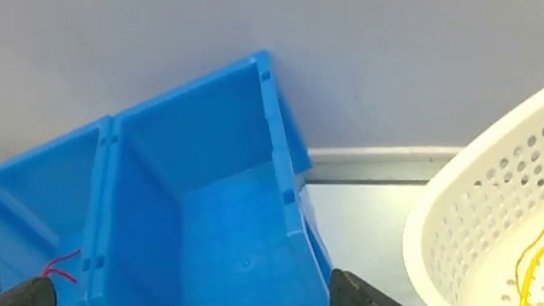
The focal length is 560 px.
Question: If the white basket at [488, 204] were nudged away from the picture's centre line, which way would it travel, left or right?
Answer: Right

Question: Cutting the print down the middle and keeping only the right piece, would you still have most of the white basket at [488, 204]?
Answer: Yes

